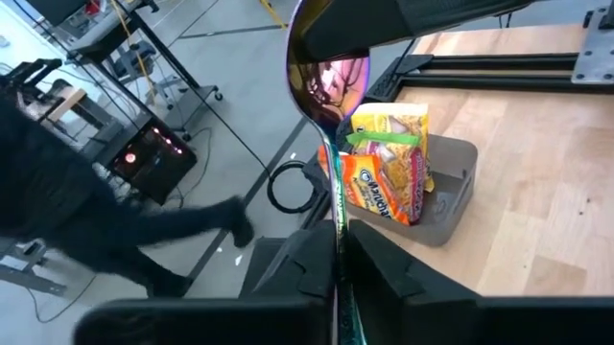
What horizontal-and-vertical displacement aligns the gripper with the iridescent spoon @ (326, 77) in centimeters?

0.4 centimetres left and 5.0 centimetres up

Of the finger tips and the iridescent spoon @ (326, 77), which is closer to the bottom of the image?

the finger tips

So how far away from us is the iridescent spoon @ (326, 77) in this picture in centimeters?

11.7 centimetres

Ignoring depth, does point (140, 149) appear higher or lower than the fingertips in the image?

higher

